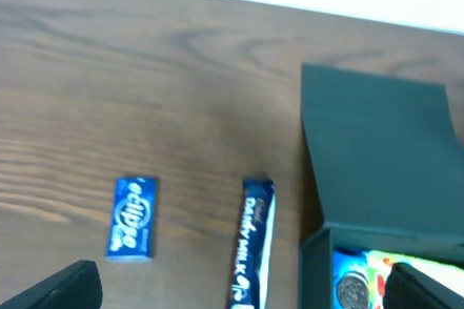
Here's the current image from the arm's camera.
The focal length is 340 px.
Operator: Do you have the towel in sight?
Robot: no
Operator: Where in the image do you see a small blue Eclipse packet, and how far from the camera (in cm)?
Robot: (x=130, y=217), 32 centimetres
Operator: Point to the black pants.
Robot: I can't see the black pants here.
